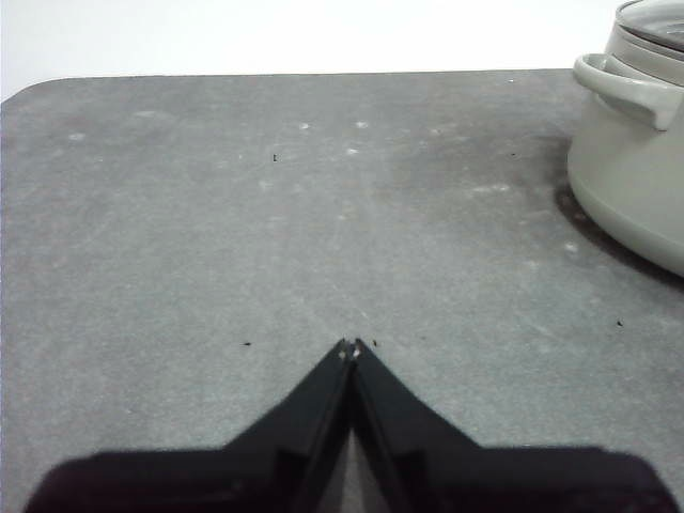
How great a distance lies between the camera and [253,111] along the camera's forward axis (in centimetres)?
56.4

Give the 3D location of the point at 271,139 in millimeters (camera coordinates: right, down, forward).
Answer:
(-80, -122, 501)

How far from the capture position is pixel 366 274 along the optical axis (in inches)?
12.77

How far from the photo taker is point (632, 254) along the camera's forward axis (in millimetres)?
342

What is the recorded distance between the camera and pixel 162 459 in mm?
56

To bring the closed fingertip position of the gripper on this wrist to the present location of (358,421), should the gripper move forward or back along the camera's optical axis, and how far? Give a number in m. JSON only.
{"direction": "back", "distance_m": 0.021}

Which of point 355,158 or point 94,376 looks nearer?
point 94,376

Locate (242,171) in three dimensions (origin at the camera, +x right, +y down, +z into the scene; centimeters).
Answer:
(-9.8, -7.8, 44.1)

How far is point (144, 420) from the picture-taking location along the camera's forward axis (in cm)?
23.3

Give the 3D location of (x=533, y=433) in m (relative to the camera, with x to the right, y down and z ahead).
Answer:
(0.086, 0.083, 0.229)

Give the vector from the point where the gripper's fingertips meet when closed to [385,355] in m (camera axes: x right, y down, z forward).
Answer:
(0.020, 0.027, 0.134)

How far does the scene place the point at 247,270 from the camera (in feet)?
1.07

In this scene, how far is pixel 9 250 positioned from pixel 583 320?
38.2cm

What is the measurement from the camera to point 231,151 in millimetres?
478

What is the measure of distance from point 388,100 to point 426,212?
0.26 meters

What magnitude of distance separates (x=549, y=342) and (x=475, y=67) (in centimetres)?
55.1

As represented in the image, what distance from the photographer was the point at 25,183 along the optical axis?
1.374 ft

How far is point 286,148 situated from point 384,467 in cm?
43.4

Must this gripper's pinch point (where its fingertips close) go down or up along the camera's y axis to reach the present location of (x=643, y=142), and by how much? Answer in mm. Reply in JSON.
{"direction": "up", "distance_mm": 95}

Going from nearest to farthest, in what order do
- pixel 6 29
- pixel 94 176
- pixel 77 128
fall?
pixel 94 176, pixel 77 128, pixel 6 29

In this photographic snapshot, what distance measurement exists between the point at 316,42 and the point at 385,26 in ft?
0.32

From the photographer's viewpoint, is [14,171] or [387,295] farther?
[14,171]

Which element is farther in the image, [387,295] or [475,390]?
[387,295]

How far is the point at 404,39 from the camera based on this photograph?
0.68 meters

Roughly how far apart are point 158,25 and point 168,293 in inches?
19.43

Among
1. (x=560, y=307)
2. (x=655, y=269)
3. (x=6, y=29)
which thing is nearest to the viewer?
(x=560, y=307)

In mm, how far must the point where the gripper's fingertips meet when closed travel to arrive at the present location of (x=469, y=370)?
146
